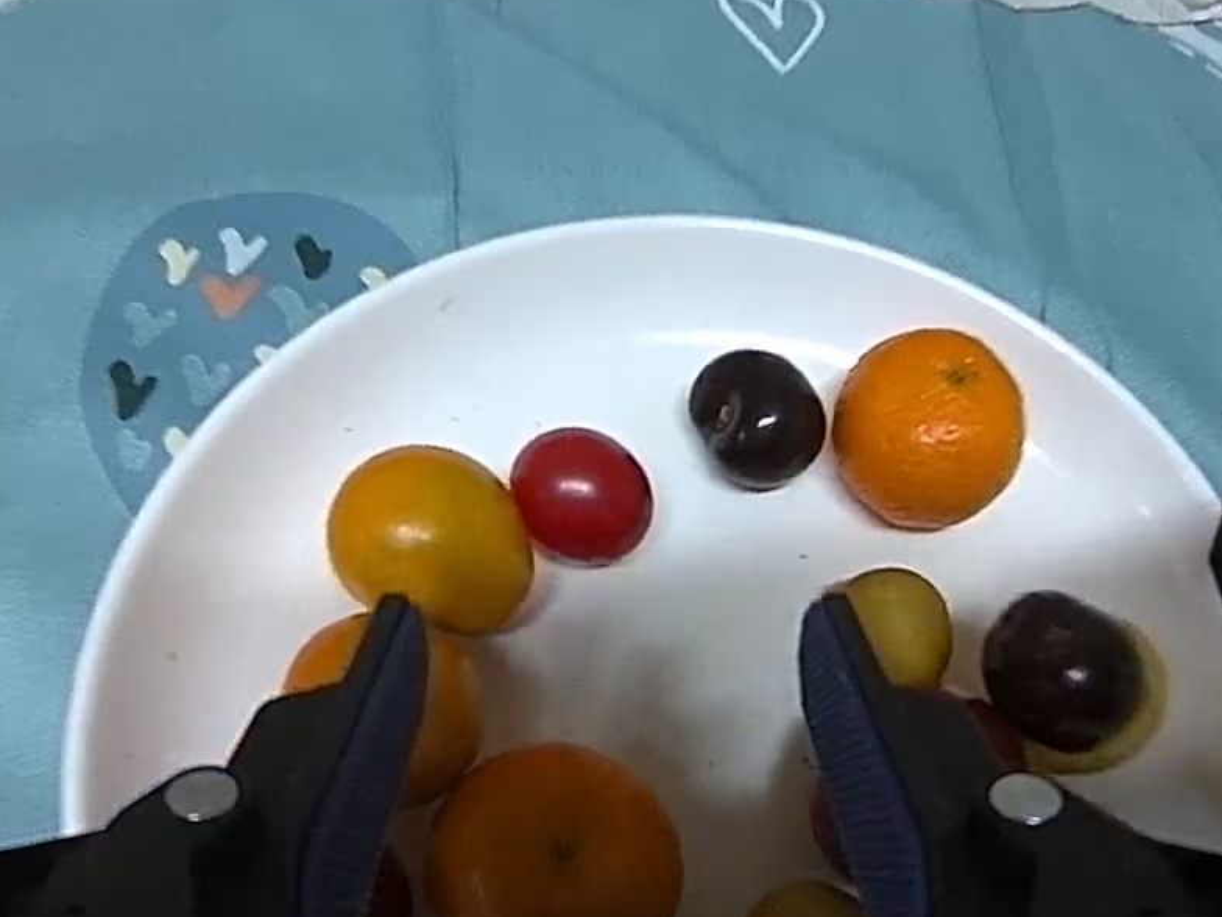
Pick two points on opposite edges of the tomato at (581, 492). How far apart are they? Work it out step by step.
True span ≈ 3.0 cm
Opposite edges: (554, 431), (613, 564)
Span in pixels = √((613 - 554)² + (564 - 431)²) = 145 px
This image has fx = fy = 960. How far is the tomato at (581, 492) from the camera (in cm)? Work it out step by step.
Depth = focal length · true span / span in pixels = 960 · 3.0 / 145 = 19.9 cm
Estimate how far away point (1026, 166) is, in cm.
30.6
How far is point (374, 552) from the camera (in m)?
0.174
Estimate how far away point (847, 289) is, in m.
0.237
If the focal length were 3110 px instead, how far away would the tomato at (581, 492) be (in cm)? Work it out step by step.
Depth = focal length · true span / span in pixels = 3110 · 3.0 / 145 = 64.3 cm
